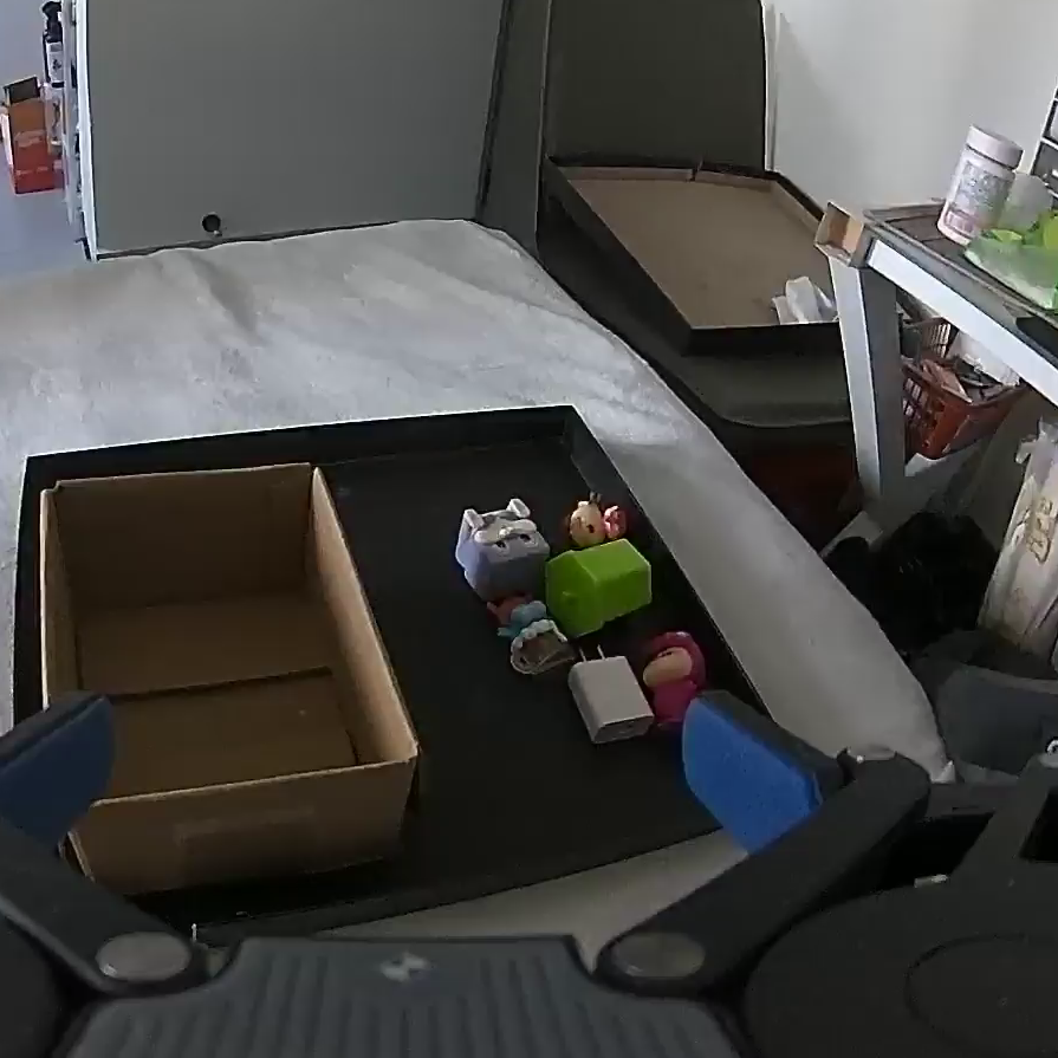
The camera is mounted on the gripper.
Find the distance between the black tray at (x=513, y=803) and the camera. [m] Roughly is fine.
The depth is 0.41 m.
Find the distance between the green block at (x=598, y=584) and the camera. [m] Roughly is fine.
The depth is 0.47 m.
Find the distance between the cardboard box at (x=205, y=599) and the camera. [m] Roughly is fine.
The depth is 0.48 m.
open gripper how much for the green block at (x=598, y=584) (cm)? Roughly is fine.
Close to 4 cm.
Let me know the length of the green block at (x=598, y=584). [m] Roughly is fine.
Estimated 0.06 m.
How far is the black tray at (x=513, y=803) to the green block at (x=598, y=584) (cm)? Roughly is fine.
About 13 cm apart.
